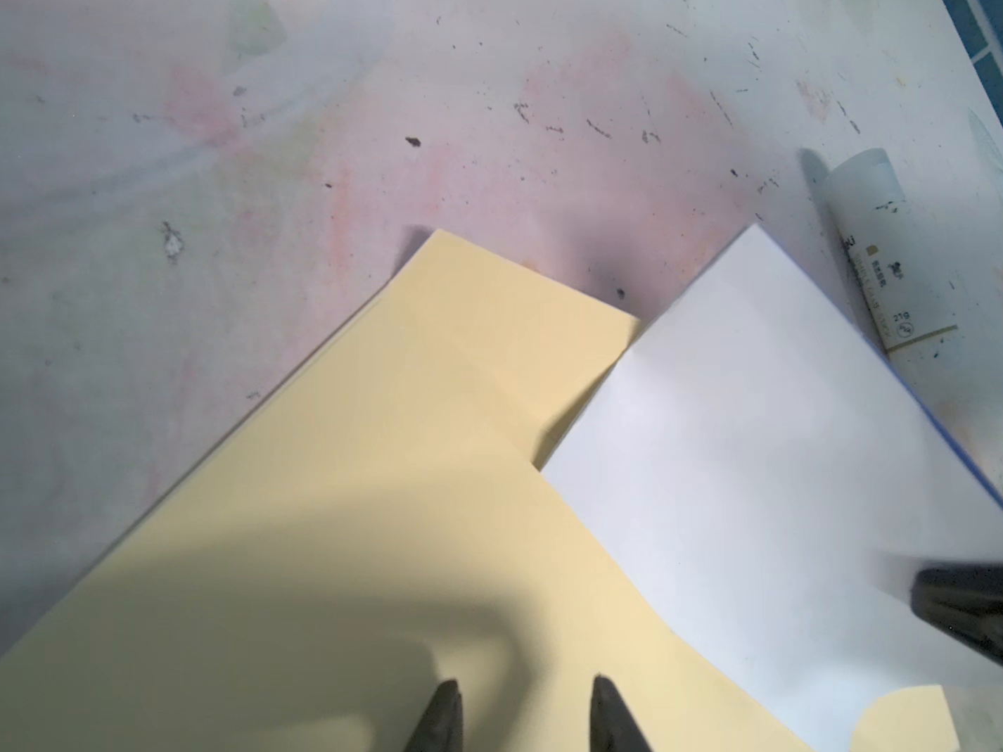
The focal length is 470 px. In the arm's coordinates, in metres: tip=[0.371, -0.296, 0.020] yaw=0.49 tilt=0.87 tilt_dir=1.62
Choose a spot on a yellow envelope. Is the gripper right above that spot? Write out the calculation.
Yellow envelope: at (368, 556)
Going straight down, the gripper lands at: (496, 691)
Offset right in the image: about -0.029 m
Offset up in the image: about 0.027 m
Image right, in the arm's axes = (cos(yaw), sin(yaw)) = (cos(0.49), sin(0.49)) = (0.882, 0.471)
Image up, in the arm's axes = (-sin(yaw), cos(yaw)) = (-0.471, 0.882)
Move = offset right * image right + offset up * image up = -0.029 * (0.882, 0.471) + 0.027 * (-0.471, 0.882) = (-0.038, 0.010) m
Goal = tip + move = (0.371, -0.296) + (-0.038, 0.010) = (0.333, -0.286) m
Distance to move = sqrt((-0.038)^2 + 0.010^2) = 0.039 m
Lined up (within 0.02 m)? 0.039 >= 0.02, so no
